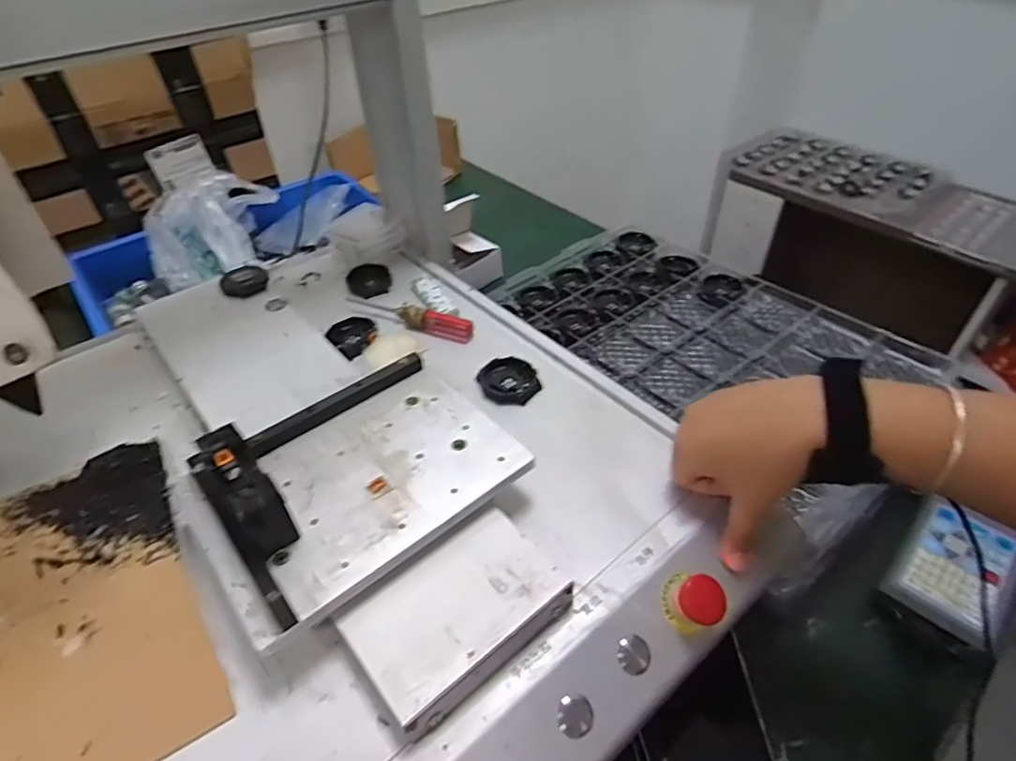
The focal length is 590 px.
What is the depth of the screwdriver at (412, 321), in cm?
56.8
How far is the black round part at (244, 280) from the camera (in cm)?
59.1
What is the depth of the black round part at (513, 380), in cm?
50.4
